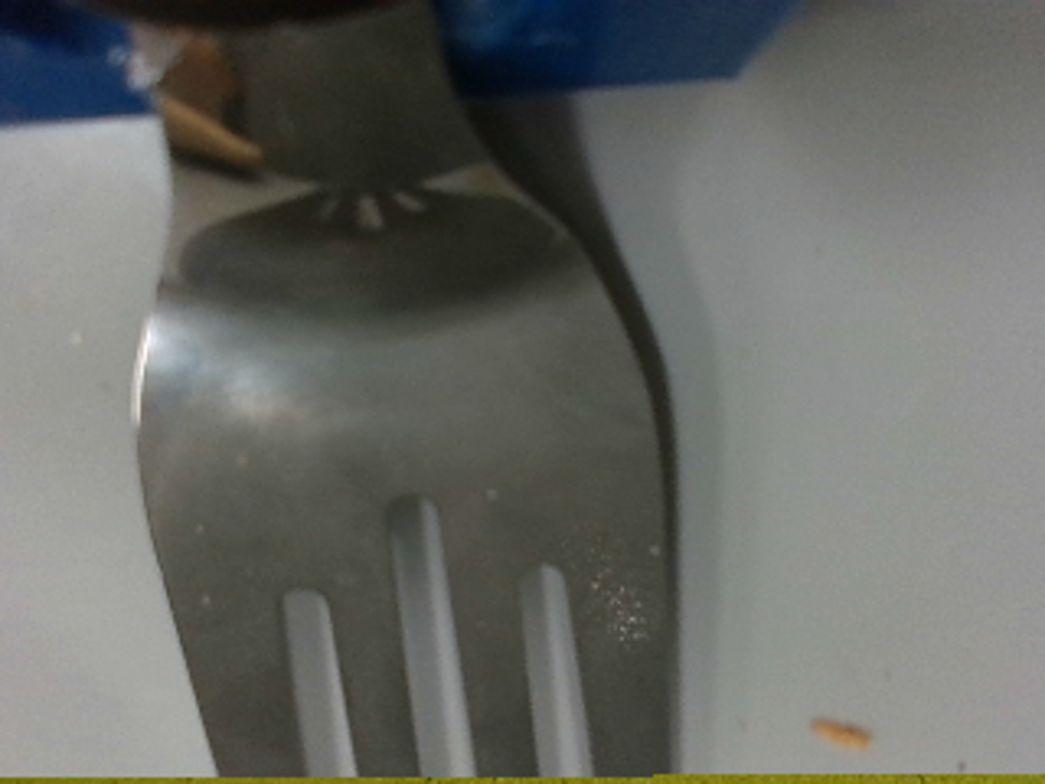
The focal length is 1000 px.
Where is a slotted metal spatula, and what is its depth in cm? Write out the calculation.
Location: (383, 334)
Edge pixels: (142, 403), (645, 382)
Apparent size = √((645 - 142)² + (403 - 382)²) = 503 px
Physical size ≈ 4.0 cm
Depth = focal length · physical size / apparent size = 1000 · 4.0 / 503 = 8.0 cm
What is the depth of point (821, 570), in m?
0.10
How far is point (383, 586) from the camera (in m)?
0.09
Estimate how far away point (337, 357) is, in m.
0.08
